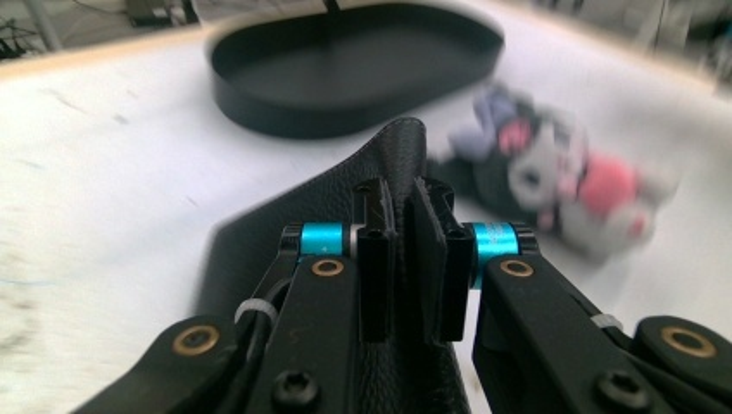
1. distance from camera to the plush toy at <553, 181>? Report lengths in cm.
20.1
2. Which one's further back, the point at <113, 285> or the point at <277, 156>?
point at <277, 156>
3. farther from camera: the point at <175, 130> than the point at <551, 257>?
Yes
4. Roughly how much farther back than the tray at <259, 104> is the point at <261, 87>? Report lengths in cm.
6.4
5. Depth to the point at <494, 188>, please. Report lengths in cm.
21.7
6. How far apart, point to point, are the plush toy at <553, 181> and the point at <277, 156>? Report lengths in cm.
16.9
